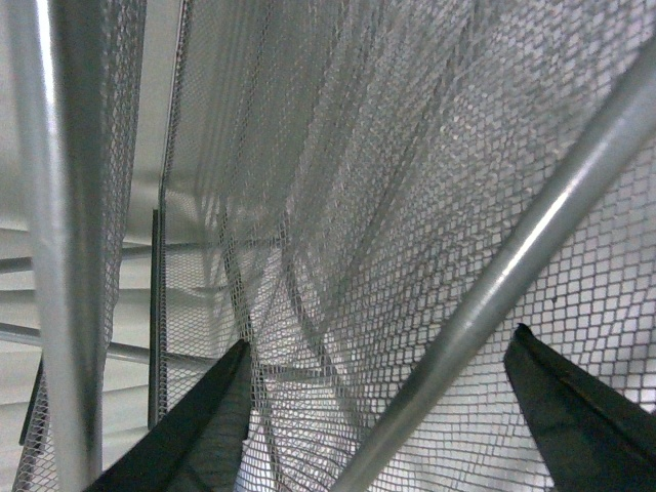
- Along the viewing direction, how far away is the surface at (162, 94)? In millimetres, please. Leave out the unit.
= 340
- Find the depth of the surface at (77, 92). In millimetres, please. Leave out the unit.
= 61
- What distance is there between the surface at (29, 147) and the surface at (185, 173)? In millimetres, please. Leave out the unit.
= 341
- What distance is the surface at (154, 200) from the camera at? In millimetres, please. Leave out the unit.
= 388
